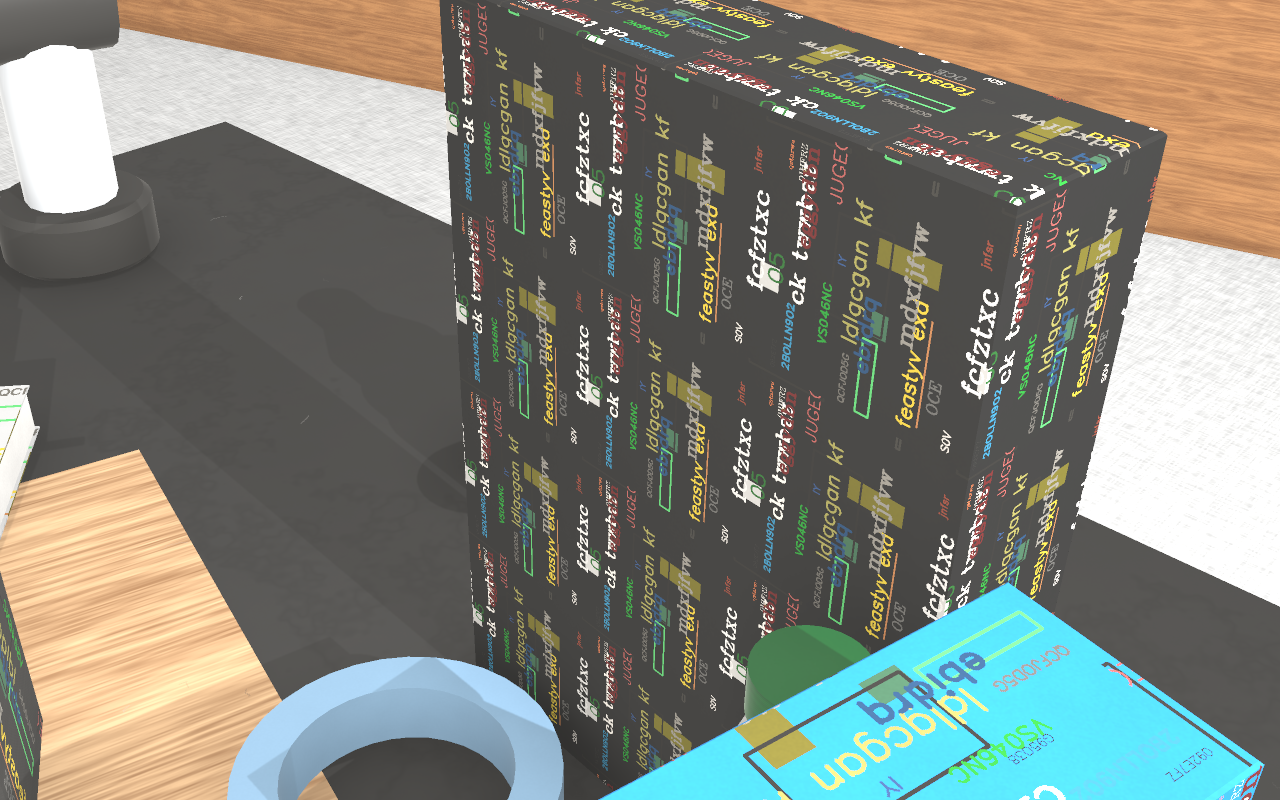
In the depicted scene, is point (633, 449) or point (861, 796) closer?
point (861, 796)

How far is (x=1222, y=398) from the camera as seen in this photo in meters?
2.02

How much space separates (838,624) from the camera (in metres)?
0.36

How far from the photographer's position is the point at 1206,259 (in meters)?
2.39

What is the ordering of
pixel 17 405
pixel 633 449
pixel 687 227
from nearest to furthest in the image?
pixel 687 227
pixel 633 449
pixel 17 405

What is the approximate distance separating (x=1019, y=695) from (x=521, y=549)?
24.0 cm

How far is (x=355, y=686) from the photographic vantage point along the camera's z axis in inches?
19.23

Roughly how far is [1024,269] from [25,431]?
505 mm

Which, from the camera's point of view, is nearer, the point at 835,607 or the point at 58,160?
the point at 835,607

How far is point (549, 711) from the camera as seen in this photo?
0.50 meters

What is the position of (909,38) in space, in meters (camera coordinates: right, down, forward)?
(0.475, -0.637, 2.486)

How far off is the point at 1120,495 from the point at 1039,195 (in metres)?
1.64

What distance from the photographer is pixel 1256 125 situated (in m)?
2.31

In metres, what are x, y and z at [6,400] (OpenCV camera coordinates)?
(-0.285, 0.000, 0.636)

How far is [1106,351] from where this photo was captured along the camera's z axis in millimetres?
332

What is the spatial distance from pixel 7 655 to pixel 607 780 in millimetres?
201

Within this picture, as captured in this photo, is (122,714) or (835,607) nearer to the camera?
(835,607)

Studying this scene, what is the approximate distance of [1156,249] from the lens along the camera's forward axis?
2.42 metres

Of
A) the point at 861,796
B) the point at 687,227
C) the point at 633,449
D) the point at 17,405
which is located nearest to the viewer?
the point at 861,796

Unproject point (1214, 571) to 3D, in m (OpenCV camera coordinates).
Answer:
(0.687, 0.205, 1.688)

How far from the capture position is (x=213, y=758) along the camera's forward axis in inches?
19.34

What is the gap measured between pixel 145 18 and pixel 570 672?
10.237 feet

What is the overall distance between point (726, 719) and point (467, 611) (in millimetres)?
173
